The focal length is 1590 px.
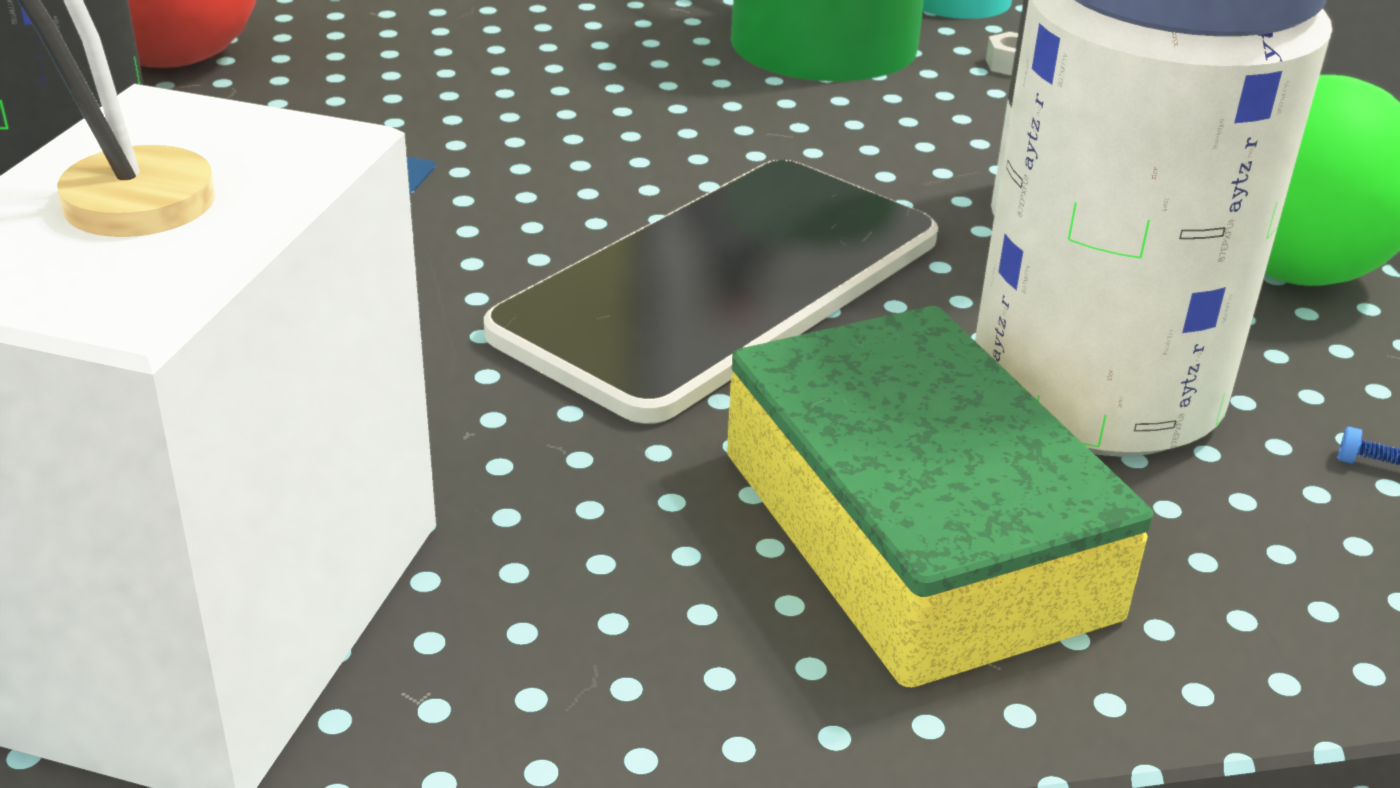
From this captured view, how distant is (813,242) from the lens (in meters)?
0.504

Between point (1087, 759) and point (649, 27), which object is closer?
point (1087, 759)

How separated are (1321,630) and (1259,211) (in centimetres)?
10.2

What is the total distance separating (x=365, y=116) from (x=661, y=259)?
0.159 m

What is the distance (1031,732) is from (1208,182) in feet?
0.448

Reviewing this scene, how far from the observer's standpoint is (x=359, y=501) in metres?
0.347

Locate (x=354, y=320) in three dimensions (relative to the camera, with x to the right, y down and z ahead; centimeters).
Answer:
(-7.1, -1.5, 32.7)

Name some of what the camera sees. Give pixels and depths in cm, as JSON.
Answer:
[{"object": "sponge", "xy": [933, 492], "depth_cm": 36.0}]

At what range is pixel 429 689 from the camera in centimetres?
35.1

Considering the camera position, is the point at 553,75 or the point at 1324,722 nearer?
the point at 1324,722

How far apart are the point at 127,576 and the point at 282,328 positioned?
5.3 centimetres

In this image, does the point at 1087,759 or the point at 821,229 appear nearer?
the point at 1087,759

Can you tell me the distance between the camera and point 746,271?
19.22 inches

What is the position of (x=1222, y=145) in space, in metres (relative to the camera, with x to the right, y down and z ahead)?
(0.122, -0.058, 0.371)

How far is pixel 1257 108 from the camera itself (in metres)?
0.367

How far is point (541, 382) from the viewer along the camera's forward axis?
45.0 centimetres

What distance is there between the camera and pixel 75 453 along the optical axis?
274 mm

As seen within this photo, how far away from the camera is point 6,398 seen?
27.1 centimetres
